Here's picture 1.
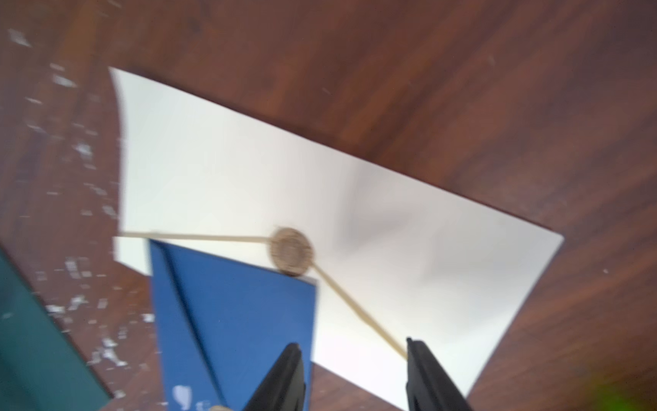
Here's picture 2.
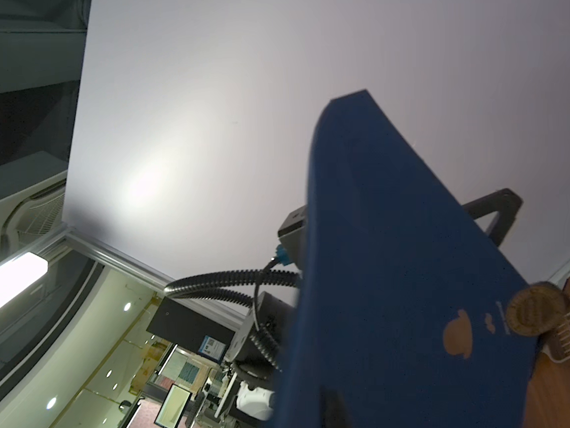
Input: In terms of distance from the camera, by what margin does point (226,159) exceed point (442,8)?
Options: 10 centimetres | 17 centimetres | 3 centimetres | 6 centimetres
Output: 17 centimetres
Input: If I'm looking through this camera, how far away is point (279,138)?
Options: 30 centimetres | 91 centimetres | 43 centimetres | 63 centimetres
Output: 63 centimetres
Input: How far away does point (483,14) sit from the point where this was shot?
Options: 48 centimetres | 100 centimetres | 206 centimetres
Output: 48 centimetres
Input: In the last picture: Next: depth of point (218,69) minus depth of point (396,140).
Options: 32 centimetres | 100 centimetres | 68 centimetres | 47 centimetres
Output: 47 centimetres
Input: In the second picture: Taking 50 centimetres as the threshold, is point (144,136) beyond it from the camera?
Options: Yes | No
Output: Yes
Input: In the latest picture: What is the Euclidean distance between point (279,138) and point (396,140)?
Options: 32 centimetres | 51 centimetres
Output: 51 centimetres
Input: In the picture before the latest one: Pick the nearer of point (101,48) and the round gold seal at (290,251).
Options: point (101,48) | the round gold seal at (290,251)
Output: the round gold seal at (290,251)
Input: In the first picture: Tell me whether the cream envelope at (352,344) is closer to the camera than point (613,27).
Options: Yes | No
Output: No
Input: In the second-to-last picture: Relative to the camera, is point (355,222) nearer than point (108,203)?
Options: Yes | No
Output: Yes
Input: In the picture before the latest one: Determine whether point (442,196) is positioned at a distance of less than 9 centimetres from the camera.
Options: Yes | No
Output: No
